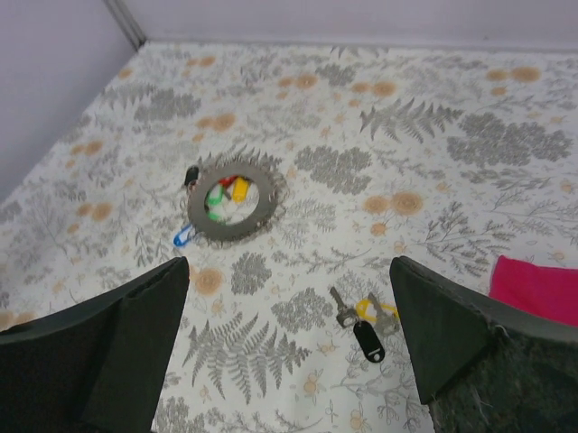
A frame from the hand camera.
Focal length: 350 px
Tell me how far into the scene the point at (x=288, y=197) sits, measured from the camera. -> 53 centimetres
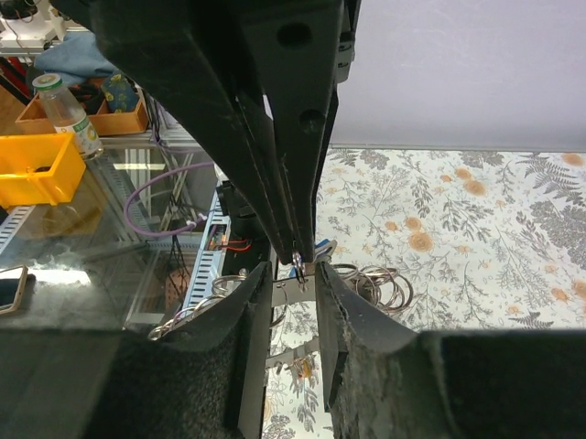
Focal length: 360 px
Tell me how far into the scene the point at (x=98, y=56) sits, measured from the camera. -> 86 centimetres
